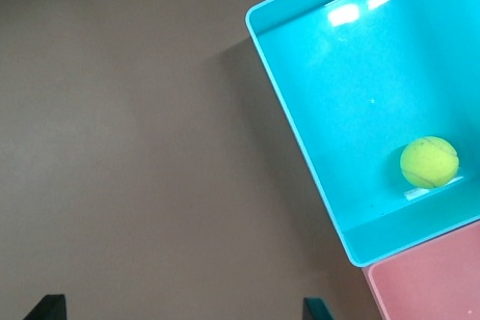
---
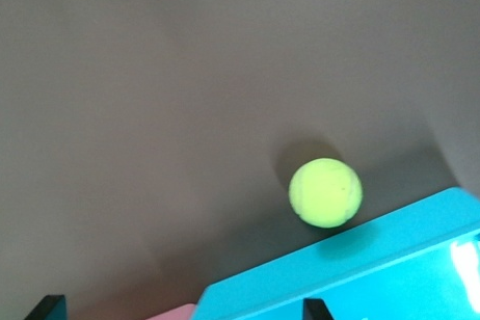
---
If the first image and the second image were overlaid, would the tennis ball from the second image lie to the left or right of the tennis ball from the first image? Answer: left
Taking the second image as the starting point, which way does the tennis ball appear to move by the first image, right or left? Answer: right
